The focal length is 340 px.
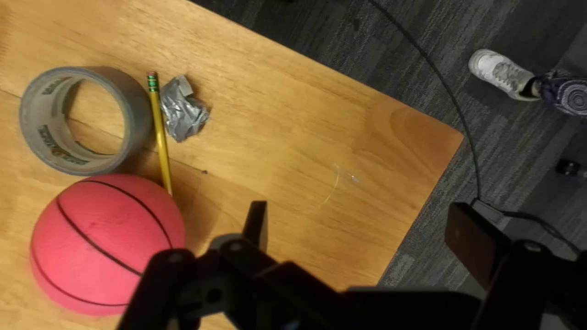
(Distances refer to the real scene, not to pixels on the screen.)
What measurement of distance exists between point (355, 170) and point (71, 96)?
27.9 cm

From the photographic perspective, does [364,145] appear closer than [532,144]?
Yes

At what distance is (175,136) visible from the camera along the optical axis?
31.6 centimetres

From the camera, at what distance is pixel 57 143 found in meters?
0.299

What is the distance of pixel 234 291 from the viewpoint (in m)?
0.116

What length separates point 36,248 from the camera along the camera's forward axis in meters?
0.245

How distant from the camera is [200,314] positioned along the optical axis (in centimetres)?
11.5

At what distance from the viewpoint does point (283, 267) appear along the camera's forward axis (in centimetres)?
9.7

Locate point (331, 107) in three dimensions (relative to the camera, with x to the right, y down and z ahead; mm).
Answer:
(35, -58, 327)

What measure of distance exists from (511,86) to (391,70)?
38.9 centimetres

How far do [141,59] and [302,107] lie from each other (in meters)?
0.154

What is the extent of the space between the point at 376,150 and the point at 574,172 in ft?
4.622

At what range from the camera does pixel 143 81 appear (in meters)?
0.314

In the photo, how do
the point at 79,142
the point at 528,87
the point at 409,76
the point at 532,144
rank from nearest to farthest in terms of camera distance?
the point at 79,142 < the point at 528,87 < the point at 409,76 < the point at 532,144

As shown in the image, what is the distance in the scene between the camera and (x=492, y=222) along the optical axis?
1.421 metres

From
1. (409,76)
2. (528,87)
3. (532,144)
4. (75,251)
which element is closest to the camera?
(75,251)

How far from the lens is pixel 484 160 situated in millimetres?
1335

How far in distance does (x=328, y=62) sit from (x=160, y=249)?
106.7cm

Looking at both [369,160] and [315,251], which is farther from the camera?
[315,251]

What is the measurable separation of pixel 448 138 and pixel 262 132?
0.617ft

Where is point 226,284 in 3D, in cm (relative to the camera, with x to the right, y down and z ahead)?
(-2.3, 4.0, 11.5)

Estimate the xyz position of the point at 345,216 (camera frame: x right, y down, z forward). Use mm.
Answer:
(53, 53, 361)

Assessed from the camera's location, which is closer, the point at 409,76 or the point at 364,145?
the point at 364,145
